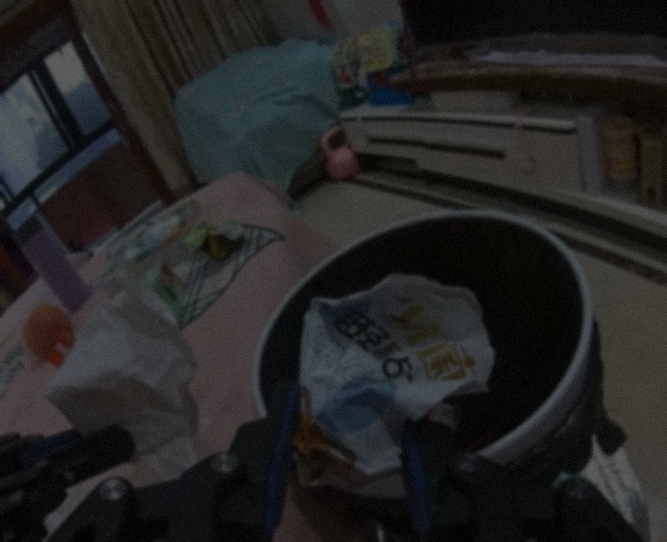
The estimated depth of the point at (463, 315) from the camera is 4 inches.
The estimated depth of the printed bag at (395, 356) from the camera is 4 inches.
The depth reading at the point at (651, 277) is 26 inches.
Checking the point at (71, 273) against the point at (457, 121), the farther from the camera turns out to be the point at (457, 121).
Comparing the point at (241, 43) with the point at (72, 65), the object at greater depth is the point at (72, 65).
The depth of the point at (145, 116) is 84 inches.
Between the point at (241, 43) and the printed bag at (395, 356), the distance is 110 inches.
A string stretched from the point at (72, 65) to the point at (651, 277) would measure 178 inches.
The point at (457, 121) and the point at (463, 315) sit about 45 inches from each other.
